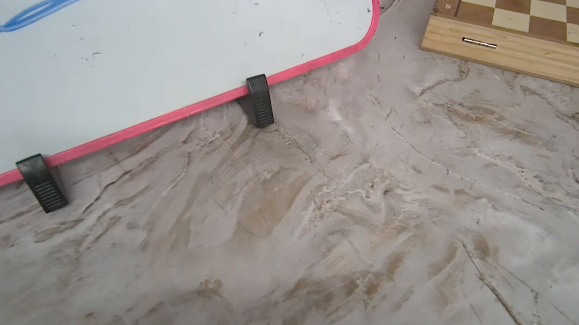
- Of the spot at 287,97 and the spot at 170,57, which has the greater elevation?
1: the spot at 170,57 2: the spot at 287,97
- 1
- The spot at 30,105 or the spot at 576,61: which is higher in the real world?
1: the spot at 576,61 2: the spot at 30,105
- 2
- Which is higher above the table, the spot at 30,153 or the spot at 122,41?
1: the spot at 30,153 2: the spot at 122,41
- 2
